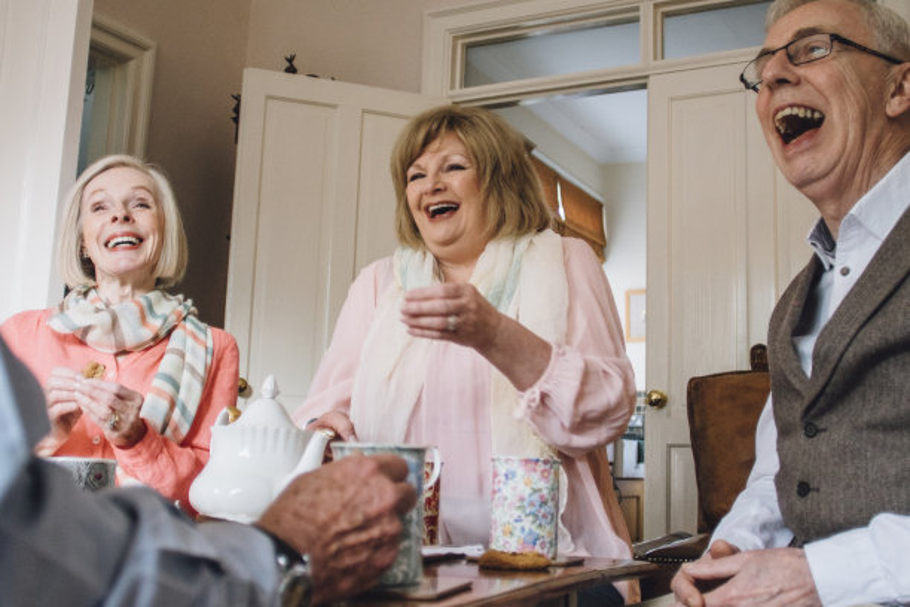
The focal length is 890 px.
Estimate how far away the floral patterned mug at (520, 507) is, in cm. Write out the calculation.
Edges: (522, 457), (522, 553)
True size ≈ 11.9 cm
Size in the image = 553 - 457 = 96 px
Distance from the camera = focal length × true size / size in the image = 890 × 11.9 / 96 = 110.3 cm
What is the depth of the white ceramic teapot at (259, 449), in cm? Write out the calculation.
Edges: (191, 507), (292, 420)
True size ≈ 15.2 cm
Size in the image = √((292 - 191)² + (507 - 420)²) = 133 px
Distance from the camera = focal length × true size / size in the image = 890 × 15.2 / 133 = 101.7 cm
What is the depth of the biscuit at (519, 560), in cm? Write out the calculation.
Edges: (478, 559), (551, 563)
True size ≈ 8.9 cm
Size in the image = √((551 - 478)² + (563 - 559)²) = 73 px
Distance from the camera = focal length × true size / size in the image = 890 × 8.9 / 73 = 108.5 cm
